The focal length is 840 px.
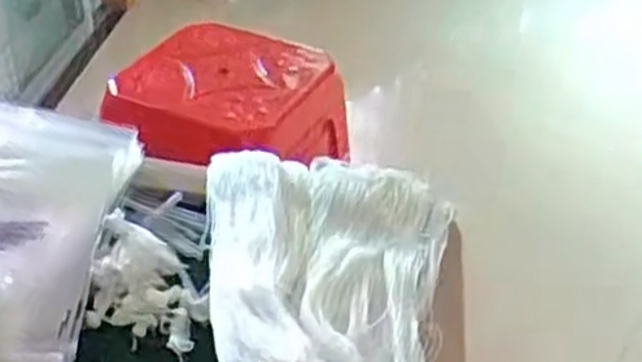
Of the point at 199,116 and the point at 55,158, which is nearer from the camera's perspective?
the point at 55,158

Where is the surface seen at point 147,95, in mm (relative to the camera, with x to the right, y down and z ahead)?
(-266, -130, 1266)

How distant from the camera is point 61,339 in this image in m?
0.58

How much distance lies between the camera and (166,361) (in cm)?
58.4

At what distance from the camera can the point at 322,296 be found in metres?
0.59

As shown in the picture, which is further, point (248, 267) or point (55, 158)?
point (55, 158)

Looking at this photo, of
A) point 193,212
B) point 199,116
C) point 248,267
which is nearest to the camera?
point 248,267

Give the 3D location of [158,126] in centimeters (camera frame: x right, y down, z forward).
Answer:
(-25.2, -8.4, 128.7)

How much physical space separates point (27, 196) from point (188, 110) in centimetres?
57.8

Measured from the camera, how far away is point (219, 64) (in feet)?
4.39

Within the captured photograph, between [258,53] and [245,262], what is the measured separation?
0.84 metres

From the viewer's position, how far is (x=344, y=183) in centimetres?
69.3

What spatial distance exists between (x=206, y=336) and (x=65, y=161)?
0.22 meters

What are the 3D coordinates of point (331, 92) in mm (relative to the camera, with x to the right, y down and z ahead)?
(14, -144, 1373)

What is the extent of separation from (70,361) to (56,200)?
0.601 feet

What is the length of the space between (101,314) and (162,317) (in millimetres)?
47

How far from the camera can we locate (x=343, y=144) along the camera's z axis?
4.882 feet

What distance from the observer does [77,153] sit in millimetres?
719

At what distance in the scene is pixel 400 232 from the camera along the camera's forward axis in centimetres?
67.6

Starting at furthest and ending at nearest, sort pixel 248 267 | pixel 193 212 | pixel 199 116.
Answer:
pixel 199 116, pixel 193 212, pixel 248 267

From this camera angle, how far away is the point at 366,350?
1.809 feet

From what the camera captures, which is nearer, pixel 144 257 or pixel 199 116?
pixel 144 257

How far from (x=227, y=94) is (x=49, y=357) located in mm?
761
